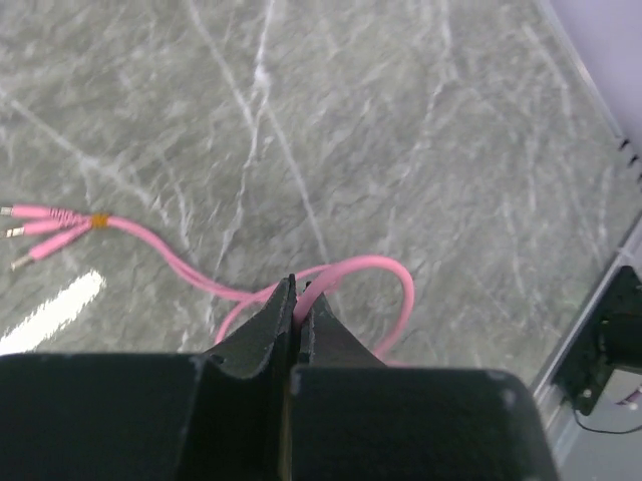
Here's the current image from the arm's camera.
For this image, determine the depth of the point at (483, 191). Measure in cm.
42.9 centimeters
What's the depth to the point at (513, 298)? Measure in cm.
43.9 centimeters
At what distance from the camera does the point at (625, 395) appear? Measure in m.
0.505 meters
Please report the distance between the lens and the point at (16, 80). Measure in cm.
26.5 centimeters
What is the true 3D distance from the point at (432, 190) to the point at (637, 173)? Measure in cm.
40.2 centimeters
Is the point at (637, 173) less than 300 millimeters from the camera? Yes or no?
No
